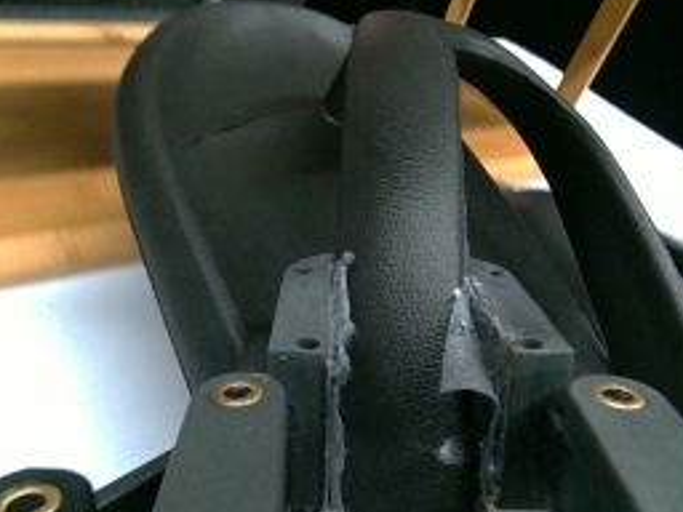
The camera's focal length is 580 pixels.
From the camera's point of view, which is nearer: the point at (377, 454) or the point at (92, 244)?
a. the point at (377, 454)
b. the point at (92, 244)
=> a. the point at (377, 454)
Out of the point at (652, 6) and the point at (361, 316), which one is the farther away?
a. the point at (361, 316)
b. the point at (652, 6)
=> b. the point at (652, 6)
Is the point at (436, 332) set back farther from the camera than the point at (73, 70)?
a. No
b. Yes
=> a. No
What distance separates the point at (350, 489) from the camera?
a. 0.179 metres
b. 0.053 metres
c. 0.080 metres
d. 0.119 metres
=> c. 0.080 metres
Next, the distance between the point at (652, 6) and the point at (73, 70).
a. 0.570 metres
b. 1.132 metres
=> b. 1.132 metres
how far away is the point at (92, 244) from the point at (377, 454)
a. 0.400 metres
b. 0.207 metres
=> b. 0.207 metres
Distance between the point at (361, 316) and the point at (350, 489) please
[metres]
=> 0.026 metres
